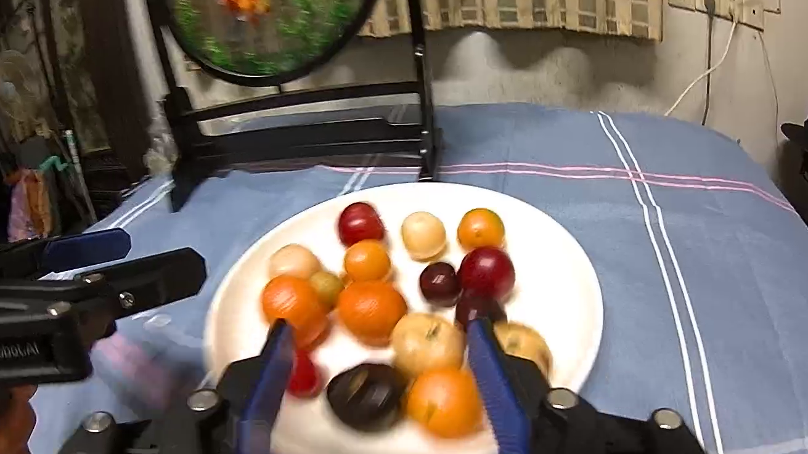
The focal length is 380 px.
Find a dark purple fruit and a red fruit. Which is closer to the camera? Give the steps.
Dark purple fruit: at (437, 282), depth ≈ 24.1 cm
Red fruit: at (359, 220), depth ≈ 29.3 cm
Depths: 24.1 < 29.3
Answer: dark purple fruit
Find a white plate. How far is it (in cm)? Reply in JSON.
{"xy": [558, 290], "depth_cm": 22.8}
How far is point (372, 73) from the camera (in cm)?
104.4
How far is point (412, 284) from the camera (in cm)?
27.3
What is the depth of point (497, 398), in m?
0.090
